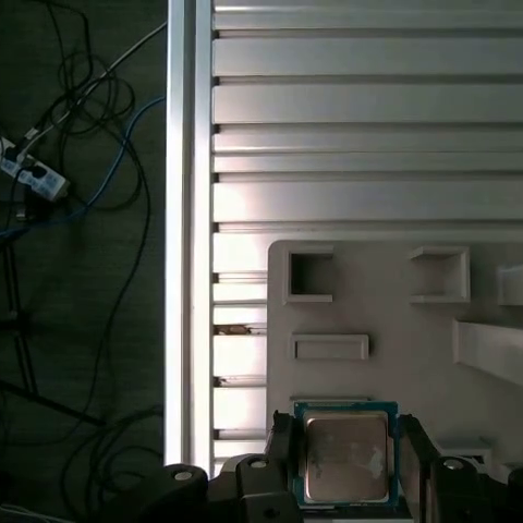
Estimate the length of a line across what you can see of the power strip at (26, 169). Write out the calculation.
Real size ≈ 7.5 cm
Endpoints: (19, 182), (34, 159)
Apparent size = sqrt((34 - 19)^2 + (182 - 159)^2) = 27 px
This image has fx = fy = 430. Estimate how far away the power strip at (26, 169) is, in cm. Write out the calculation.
Distance = focal length * real size / apparent size = 430 * 7.5 / 27 = 119.4 cm
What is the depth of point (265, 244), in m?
0.338
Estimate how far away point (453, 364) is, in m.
0.326
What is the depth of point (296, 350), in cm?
31.6
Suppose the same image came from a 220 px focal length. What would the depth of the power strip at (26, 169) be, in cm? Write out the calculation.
Distance = focal length * real size / apparent size = 220 * 7.5 / 27 = 61.1 cm
